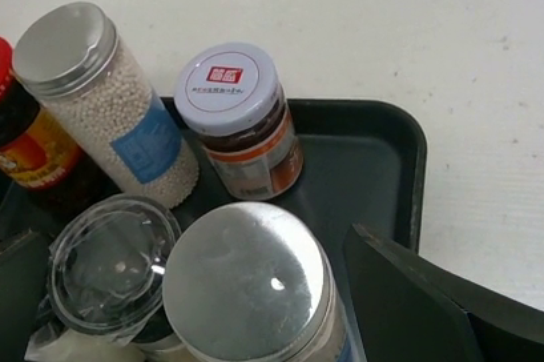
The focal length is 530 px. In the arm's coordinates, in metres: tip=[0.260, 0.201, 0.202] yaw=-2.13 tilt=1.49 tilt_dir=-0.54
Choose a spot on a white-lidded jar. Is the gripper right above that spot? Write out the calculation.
White-lidded jar: at (254, 306)
Going straight down, the gripper lands at: (231, 287)
Offset right in the picture ~ 0.008 m
Offset up in the picture ~ -0.008 m
Picture right, in the arm's axes = (cos(yaw), sin(yaw)) = (cos(-2.13), sin(-2.13)) = (-0.531, -0.848)
Picture up, in the arm's axes = (-sin(yaw), cos(yaw)) = (0.848, -0.531)
Move = offset right * picture right + offset up * picture up = 0.008 * (-0.531, -0.848) + (-0.008) * (0.848, -0.531) = (-0.011, -0.003) m
Target = tip + move = (0.260, 0.201) + (-0.011, -0.003) = (0.249, 0.198) m
Distance to move = sqrt((-0.011)**2 + (-0.003)**2) = 0.011 m
Lined up (within 0.02 m)? 0.011 < 0.02, so yes
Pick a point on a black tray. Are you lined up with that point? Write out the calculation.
Black tray: at (363, 147)
Going straight down, the gripper lands at: (231, 287)
Offset right in the picture ~ 0.056 m
Offset up in the picture ~ 0.150 m
Picture right, in the arm's axes = (cos(yaw), sin(yaw)) = (cos(-2.13), sin(-2.13)) = (-0.531, -0.848)
Picture up, in the arm's axes = (-sin(yaw), cos(yaw)) = (0.848, -0.531)
Move = offset right * picture right + offset up * picture up = 0.056 * (-0.531, -0.848) + 0.150 * (0.848, -0.531) = (0.097, -0.127) m
Target = tip + move = (0.260, 0.201) + (0.097, -0.127) = (0.357, 0.074) m
Distance to move = sqrt(0.097**2 + (-0.127)**2) = 0.160 m
Lined up (within 0.02 m)? 0.160 >= 0.02, so no
